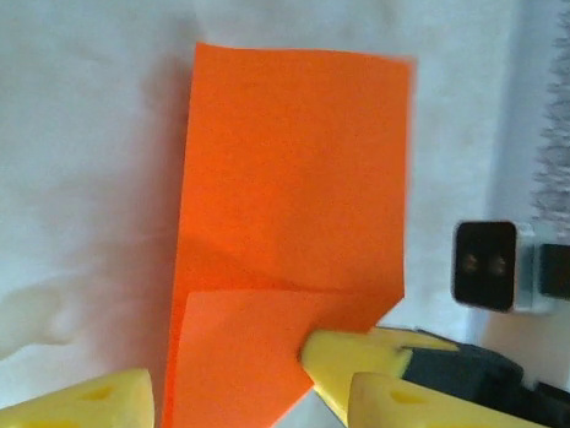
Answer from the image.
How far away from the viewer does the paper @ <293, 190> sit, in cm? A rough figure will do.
21cm
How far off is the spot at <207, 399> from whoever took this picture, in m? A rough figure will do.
0.18m
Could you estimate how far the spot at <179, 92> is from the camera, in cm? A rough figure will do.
22cm
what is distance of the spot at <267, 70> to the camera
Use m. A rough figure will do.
0.21m
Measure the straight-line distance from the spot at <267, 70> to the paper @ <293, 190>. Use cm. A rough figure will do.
5cm
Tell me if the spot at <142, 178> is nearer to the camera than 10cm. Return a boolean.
false
